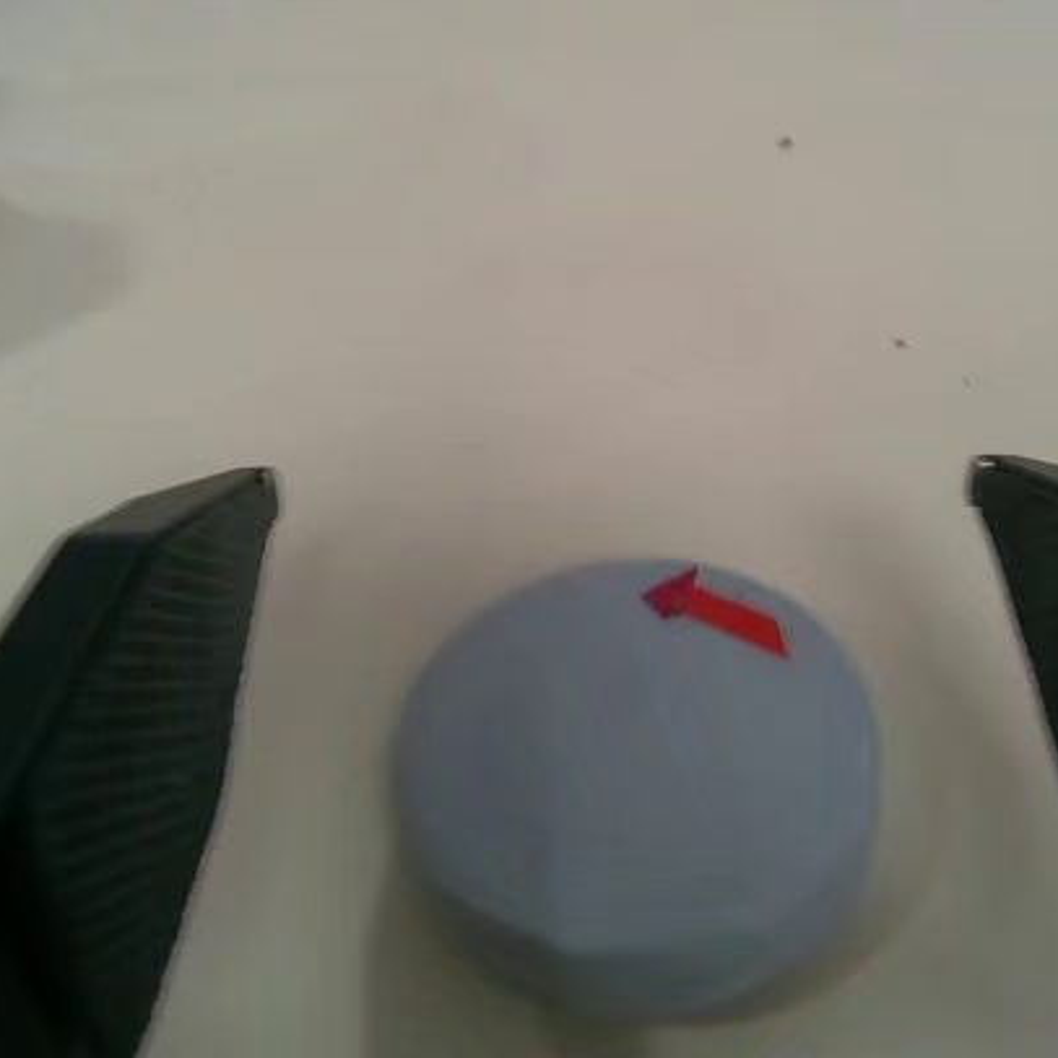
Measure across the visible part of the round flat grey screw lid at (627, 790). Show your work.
True size ≈ 4.4 cm
Edges: (393, 790), (879, 790)
Size in the image = 879 − 393 = 486 px
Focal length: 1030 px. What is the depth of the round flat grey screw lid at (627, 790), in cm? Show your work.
Depth = focal length × true size ÷ size in the image = 1030 × 4.4 ÷ 486 = 9.3 cm
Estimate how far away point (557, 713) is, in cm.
9.6
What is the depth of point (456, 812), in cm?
9.1
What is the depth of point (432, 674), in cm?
10.1
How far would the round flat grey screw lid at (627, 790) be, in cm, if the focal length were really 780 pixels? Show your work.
Depth = focal length × true size ÷ size in the image = 780 × 4.4 ÷ 486 = 7.1 cm
